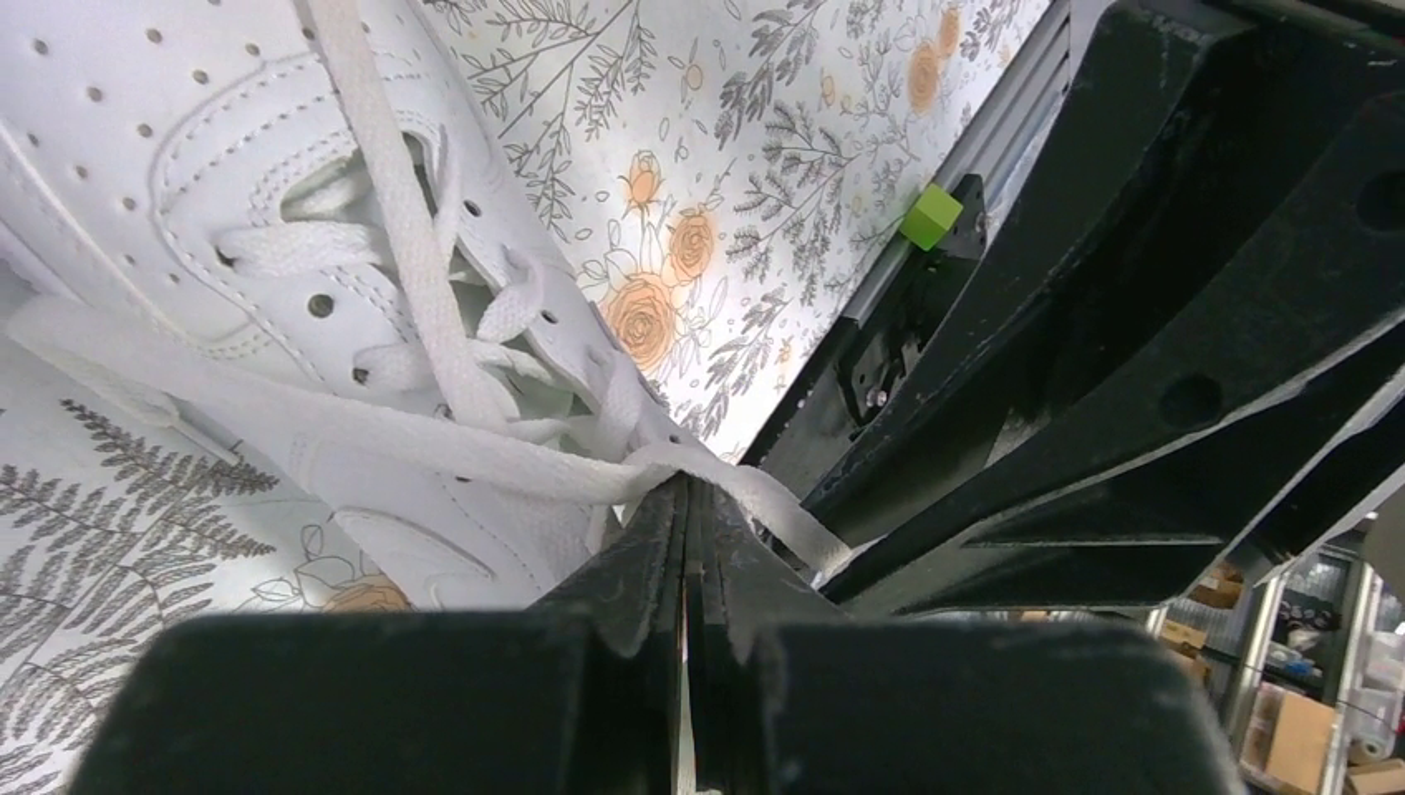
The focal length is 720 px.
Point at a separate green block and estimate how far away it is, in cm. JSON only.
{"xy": [933, 214], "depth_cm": 44.1}
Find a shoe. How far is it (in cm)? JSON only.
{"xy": [275, 236], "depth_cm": 11.0}
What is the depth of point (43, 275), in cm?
11.8
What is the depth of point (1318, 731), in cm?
279.7
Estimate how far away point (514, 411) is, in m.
0.133
